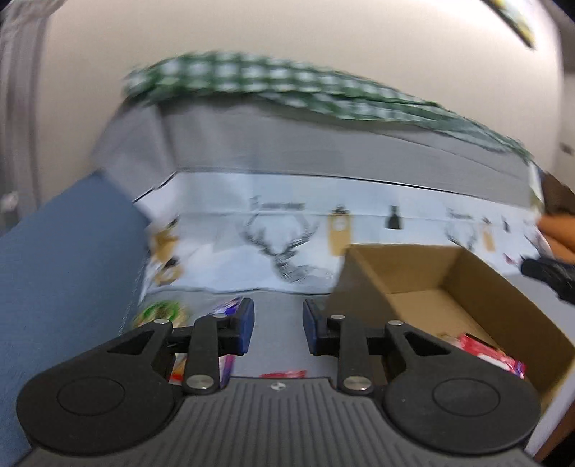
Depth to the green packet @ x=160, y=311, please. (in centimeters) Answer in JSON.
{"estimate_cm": 33.4}
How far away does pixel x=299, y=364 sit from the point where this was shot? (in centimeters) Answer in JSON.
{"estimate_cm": 33.2}
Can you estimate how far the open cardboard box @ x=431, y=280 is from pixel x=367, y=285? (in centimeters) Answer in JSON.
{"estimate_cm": 24.9}
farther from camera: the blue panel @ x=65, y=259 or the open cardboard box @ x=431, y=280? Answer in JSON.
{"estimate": "open cardboard box"}
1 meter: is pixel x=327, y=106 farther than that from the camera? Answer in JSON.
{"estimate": false}
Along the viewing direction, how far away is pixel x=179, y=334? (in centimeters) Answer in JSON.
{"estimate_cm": 8.7}
